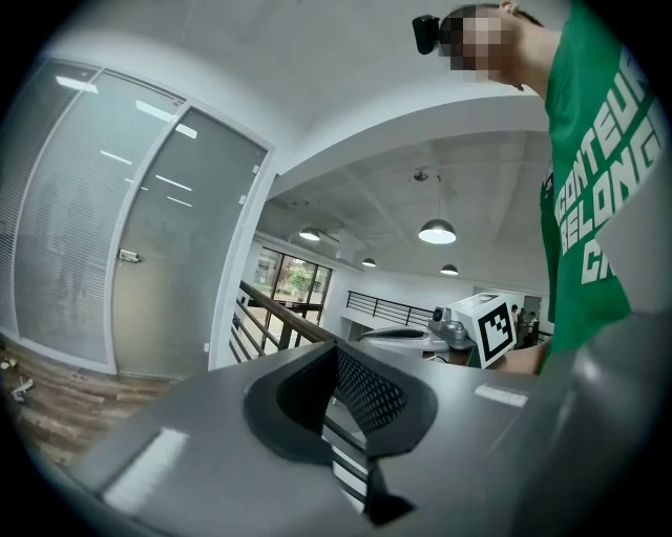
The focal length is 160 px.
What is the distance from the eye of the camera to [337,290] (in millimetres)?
7056

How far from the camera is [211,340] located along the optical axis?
1108 mm

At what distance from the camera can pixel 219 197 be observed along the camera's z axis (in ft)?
3.60

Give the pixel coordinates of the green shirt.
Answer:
[588, 199]

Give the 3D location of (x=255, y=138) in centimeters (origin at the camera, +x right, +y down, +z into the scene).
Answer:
(-76.2, -119.2, 116.7)

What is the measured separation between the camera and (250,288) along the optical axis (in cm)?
132.7

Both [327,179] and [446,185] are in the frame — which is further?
[327,179]

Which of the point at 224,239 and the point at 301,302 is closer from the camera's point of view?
the point at 224,239

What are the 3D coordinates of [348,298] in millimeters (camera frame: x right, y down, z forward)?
(553, 1601, 7402)

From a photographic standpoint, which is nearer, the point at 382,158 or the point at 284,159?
the point at 284,159

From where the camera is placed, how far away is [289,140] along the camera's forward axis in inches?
55.85

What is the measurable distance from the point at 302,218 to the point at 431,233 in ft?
13.52

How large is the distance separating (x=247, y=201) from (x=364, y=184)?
266.9 centimetres

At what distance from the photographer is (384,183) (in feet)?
10.07

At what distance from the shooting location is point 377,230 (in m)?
5.33

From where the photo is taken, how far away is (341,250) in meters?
4.39

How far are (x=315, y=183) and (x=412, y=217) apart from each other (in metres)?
2.78

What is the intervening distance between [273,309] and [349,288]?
21.805 ft
